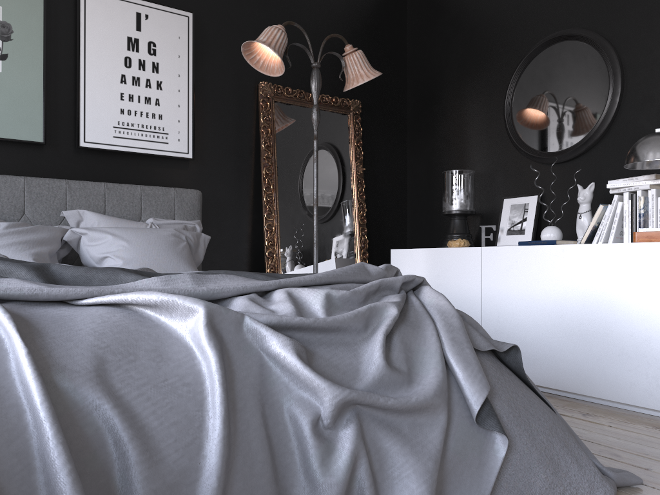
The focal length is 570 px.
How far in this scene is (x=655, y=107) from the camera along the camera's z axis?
11.5ft

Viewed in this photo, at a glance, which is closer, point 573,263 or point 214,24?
point 573,263

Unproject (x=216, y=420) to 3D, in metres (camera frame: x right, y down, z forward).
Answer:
(-0.25, 0.36, 1.26)

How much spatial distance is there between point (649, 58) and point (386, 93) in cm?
225

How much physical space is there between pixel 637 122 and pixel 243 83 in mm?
2769

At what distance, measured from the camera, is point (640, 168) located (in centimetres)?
312

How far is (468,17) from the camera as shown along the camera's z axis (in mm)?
4738

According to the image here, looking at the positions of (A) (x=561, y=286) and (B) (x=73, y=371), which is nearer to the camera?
(B) (x=73, y=371)

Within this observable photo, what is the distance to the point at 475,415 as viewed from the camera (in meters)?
1.61

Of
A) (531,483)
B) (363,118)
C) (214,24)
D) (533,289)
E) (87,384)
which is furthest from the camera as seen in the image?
(363,118)

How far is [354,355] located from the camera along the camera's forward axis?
1.61 meters

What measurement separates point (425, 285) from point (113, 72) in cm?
288

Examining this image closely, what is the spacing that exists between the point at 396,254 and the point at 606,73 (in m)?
1.90

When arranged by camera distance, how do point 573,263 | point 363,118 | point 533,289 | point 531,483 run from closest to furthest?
point 531,483 < point 573,263 < point 533,289 < point 363,118

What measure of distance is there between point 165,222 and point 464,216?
2.28 m

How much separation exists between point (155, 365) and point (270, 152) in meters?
3.28

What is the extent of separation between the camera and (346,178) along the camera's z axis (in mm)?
4857

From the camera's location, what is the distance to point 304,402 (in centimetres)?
143

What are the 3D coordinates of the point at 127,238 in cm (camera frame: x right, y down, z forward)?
(-115, -11, 325)

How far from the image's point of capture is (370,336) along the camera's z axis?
65.6 inches

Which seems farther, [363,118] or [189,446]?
[363,118]

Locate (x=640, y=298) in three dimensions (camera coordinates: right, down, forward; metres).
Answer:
(1.59, 0.20, 2.92)

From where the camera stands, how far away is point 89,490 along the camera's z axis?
1.10 meters
